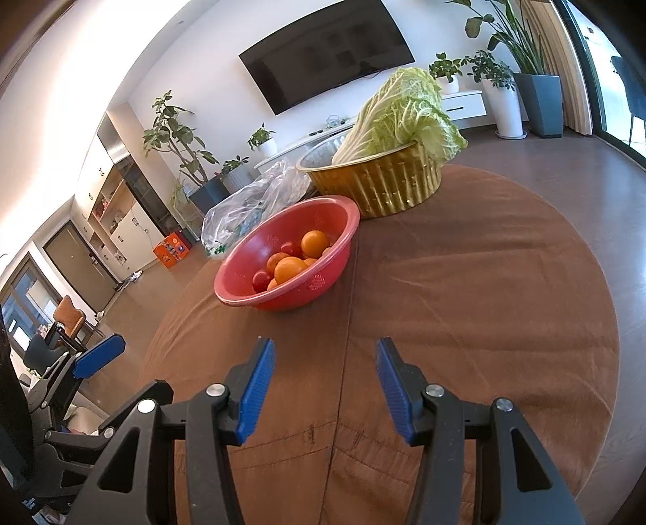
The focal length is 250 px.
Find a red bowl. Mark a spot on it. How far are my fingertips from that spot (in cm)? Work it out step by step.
Where the fingertips would meet: pixel (325, 348), depth ≈ 12.9 cm
Red bowl: pixel (242, 259), depth ≈ 33.8 cm
Forward = object depth − fingertip depth = 33.8 − 12.9 = 20.9 cm
Right of the fingertips ≈ -11.6 cm
Down from the fingertips ≈ -6.6 cm
Distance = √(forward² + right² + down²) = √(20.9² + (-11.6)² + (-6.6)²) = 24.8 cm
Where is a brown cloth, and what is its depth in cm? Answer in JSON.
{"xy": [464, 303], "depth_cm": 18.2}
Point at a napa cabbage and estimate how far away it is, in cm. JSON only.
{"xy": [404, 113], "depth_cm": 21.4}
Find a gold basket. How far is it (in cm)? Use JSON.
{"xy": [384, 190], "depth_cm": 30.3}
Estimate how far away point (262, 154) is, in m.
2.061
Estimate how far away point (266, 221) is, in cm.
36.0
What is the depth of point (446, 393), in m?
0.073
